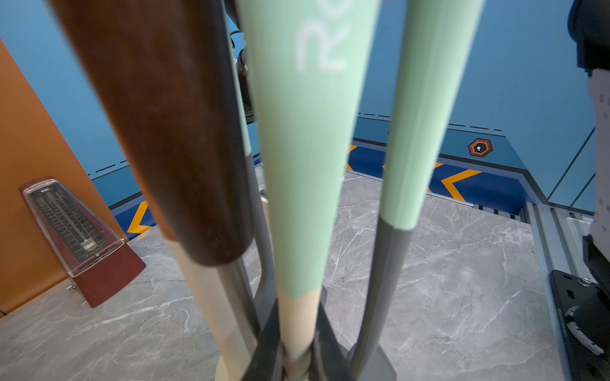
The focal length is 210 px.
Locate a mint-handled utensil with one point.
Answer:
(307,165)

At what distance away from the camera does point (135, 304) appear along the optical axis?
0.365 m

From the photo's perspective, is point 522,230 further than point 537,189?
No

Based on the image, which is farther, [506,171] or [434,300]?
[506,171]

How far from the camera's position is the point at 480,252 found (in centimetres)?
40.7

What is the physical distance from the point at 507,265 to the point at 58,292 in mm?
818

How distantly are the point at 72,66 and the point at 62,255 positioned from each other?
0.301 meters

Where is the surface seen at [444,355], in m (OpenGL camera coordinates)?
(0.194, -0.208, -0.281)

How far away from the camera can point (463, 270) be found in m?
0.380

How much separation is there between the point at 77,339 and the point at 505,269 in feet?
2.337

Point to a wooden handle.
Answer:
(172, 132)

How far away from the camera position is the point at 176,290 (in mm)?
381

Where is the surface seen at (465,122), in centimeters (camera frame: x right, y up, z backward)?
(40.9, 14.9, -52.2)

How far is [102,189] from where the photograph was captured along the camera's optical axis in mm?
449

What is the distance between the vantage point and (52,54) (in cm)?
34.7

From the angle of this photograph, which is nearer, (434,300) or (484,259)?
(434,300)

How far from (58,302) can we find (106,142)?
0.940 feet

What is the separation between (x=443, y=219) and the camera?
482mm

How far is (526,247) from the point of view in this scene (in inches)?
16.10
